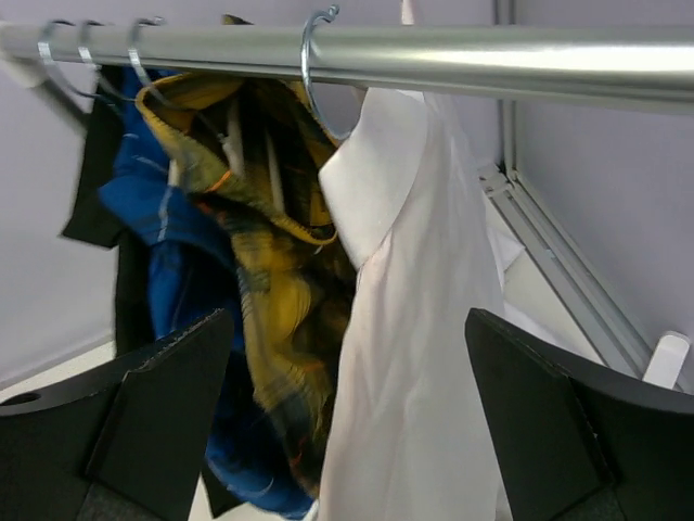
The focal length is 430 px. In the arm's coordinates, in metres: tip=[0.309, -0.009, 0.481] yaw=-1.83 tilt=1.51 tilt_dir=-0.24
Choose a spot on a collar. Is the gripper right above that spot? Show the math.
Collar: at (367, 178)
Spot straight below the gripper: (392, 382)
Offset right in the picture ~ 0.009 m, ignoring height (the point only appears left of the landing spot because of the viewpoint)
Offset up in the picture ~ 0.070 m
Picture right, in the arm's axes = (cos(yaw), sin(yaw)) = (cos(-1.83), sin(-1.83)) = (-0.256, -0.967)
Picture up, in the arm's axes = (-sin(yaw), cos(yaw)) = (0.967, -0.256)
Move = offset right * picture right + offset up * picture up = 0.009 * (-0.256, -0.967) + 0.070 * (0.967, -0.256) = (0.065, -0.027) m
Goal = tip + move = (0.309, -0.009) + (0.065, -0.027) = (0.374, -0.036) m
Length of the move = sqrt(0.065**2 + (-0.027)**2) = 0.070 m
Lined up (within 0.02 m)? 0.070 >= 0.02, so no
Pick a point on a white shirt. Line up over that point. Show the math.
White shirt: at (410, 453)
Spot straight below the gripper: (392, 382)
Offset right in the picture ~ -0.005 m, ignoring height (the point only appears right of the landing spot because of the viewpoint)
Offset up in the picture ~ -0.019 m
Picture right, in the arm's axes = (cos(yaw), sin(yaw)) = (cos(-1.83), sin(-1.83)) = (-0.256, -0.967)
Picture up, in the arm's axes = (-sin(yaw), cos(yaw)) = (0.967, -0.256)
Move = offset right * picture right + offset up * picture up = -0.005 * (-0.256, -0.967) + (-0.019) * (0.967, -0.256) = (-0.017, 0.010) m
Goal = tip + move = (0.309, -0.009) + (-0.017, 0.010) = (0.292, 0.001) m
Length of the move = sqrt((-0.017)**2 + 0.010**2) = 0.01972 m
Lined up before moving (within 0.02 m)? 0.01972 < 0.02, so yes
